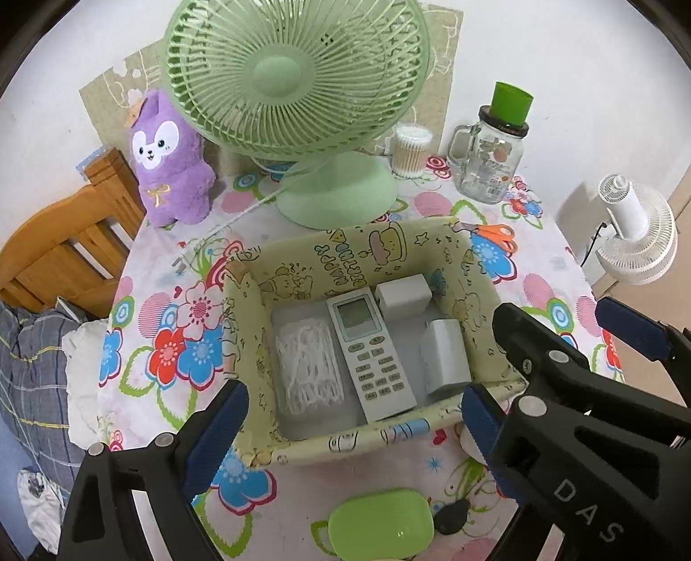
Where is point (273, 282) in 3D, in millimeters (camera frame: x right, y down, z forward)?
(-63, 1, 237)

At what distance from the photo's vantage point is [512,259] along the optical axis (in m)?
0.318

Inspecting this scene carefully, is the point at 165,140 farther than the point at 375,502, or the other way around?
the point at 165,140

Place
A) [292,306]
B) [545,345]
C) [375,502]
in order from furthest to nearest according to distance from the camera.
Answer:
1. [292,306]
2. [375,502]
3. [545,345]

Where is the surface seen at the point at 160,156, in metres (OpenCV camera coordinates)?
(-0.252, -0.176, 0.287)

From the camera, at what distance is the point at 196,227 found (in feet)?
1.216

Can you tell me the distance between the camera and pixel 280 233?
351 mm

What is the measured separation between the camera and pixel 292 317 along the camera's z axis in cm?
26.8

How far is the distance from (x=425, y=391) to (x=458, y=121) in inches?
17.50

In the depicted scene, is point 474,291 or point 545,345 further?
point 474,291

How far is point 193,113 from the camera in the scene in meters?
0.191

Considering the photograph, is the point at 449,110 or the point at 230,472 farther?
the point at 449,110

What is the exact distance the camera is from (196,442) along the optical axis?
2.54 inches

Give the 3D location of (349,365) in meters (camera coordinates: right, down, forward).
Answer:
(0.004, 0.072, 0.225)

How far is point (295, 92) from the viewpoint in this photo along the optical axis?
0.532ft

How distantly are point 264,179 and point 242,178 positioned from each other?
0.044 m

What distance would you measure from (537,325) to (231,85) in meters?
0.233

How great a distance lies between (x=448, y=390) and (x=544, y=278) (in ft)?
0.756

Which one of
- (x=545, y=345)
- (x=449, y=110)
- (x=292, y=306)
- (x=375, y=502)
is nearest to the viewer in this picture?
(x=545, y=345)

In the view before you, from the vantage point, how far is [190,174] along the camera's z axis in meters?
0.324

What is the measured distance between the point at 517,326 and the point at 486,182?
0.329 meters

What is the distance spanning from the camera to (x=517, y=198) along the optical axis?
0.391 meters

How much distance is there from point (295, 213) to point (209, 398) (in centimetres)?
25.2
